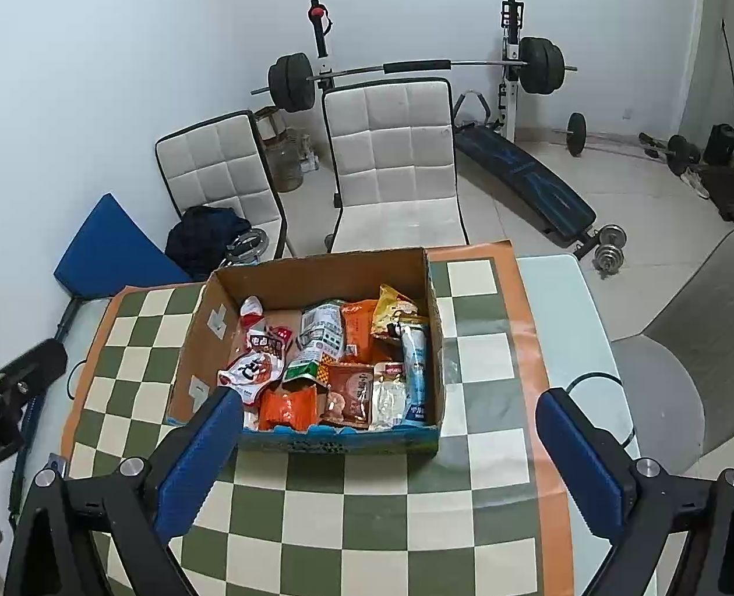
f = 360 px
Distance, the spot at (x=586, y=27) to the spot at (x=417, y=98)?
(A) 2767mm
(B) 1552mm
(C) 8800mm
(D) 4935mm
=> (B) 1552mm
Say the depth of the spot at (x=501, y=390).
(A) 442mm
(B) 632mm
=> (A) 442mm
Tell me how far into the scene the spot at (x=263, y=194) sits, measured from the camera.
(A) 1140mm
(B) 1655mm
=> (A) 1140mm
What's nearer the camera in this picture, the spot at (x=243, y=354) or the spot at (x=473, y=518)?
(A) the spot at (x=243, y=354)
(B) the spot at (x=473, y=518)
=> (B) the spot at (x=473, y=518)
